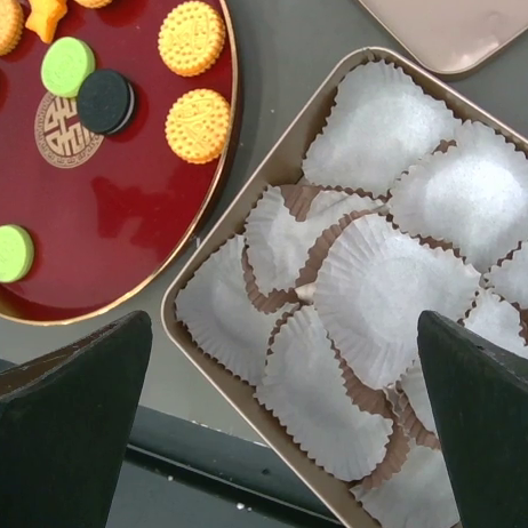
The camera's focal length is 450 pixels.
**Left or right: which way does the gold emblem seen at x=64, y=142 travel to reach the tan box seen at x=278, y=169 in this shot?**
right

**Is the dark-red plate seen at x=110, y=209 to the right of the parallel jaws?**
no

